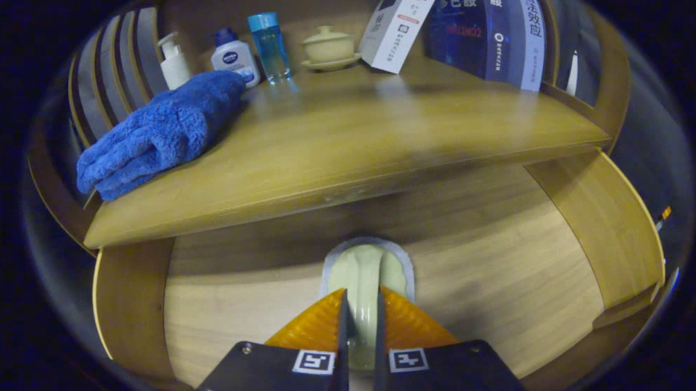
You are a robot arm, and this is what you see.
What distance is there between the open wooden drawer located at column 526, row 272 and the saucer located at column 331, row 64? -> 34.8 cm
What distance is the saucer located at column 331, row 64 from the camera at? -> 25.4 cm
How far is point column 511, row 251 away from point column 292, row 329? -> 19.4 cm
